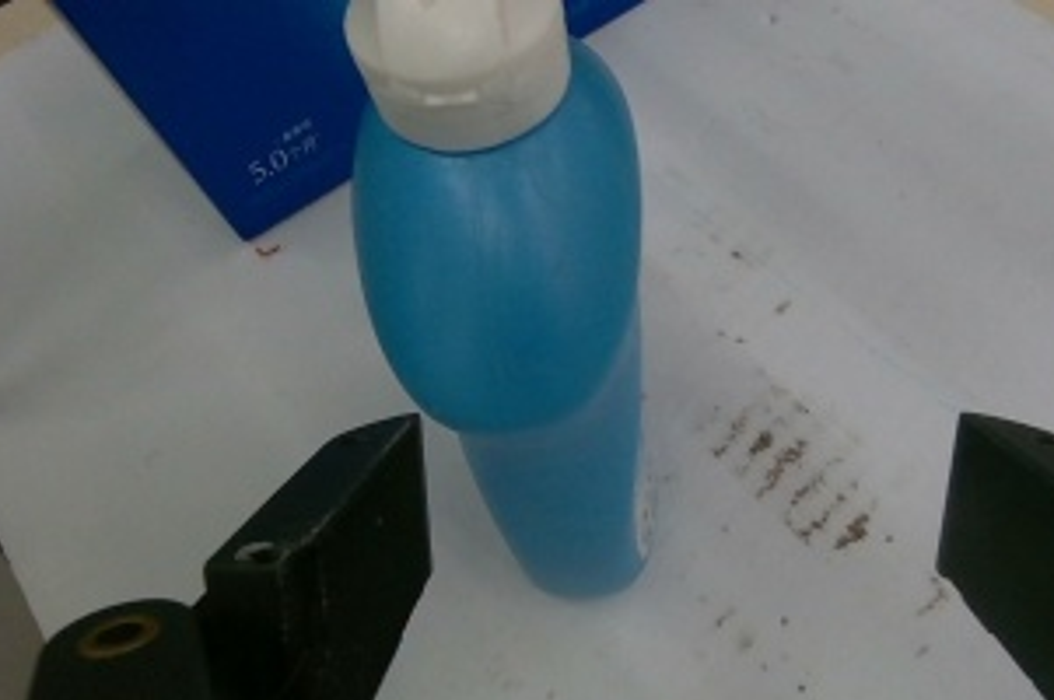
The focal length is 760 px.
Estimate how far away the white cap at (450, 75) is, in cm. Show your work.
True span ≈ 3.1 cm
Endpoints: (365, 75), (569, 75)
Apparent span = 569 − 365 = 204 px
Depth = focal length × true span / apparent span = 760 × 3.1 / 204 = 11.5 cm
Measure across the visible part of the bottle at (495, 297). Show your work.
True span ≈ 4.9 cm
Endpoints: (368, 302), (634, 293)
Apparent span = √((634 − 368)² + (302 − 293)²) = 266 px
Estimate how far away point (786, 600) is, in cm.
25.5
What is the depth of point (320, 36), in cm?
29.6
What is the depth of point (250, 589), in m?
0.067
